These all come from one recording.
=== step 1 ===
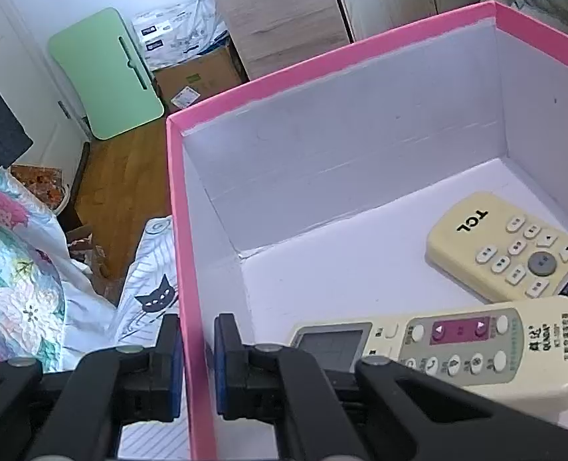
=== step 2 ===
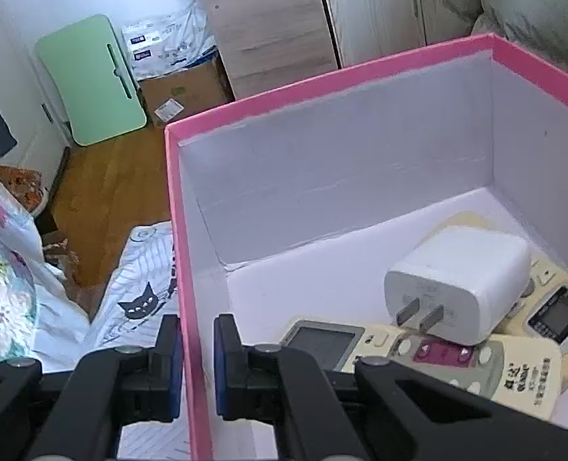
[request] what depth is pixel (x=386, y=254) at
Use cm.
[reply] 30 cm
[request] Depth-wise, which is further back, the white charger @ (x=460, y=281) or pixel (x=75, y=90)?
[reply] Pixel (x=75, y=90)
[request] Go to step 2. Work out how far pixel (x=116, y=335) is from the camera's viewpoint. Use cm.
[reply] 29 cm
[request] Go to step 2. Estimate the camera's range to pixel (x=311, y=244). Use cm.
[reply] 32 cm
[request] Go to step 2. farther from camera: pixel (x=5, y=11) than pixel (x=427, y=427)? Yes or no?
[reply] Yes
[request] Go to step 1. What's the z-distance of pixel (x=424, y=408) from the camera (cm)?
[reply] 8 cm
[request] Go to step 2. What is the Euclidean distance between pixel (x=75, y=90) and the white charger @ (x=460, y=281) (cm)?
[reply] 227 cm
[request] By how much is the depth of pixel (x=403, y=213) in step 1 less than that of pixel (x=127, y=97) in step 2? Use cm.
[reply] 185 cm
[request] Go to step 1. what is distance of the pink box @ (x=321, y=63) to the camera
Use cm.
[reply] 25 cm
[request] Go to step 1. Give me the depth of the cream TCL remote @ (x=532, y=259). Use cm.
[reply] 23 cm
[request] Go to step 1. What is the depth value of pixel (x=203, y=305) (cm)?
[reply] 16 cm
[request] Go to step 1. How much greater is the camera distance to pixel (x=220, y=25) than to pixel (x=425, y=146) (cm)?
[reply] 159 cm
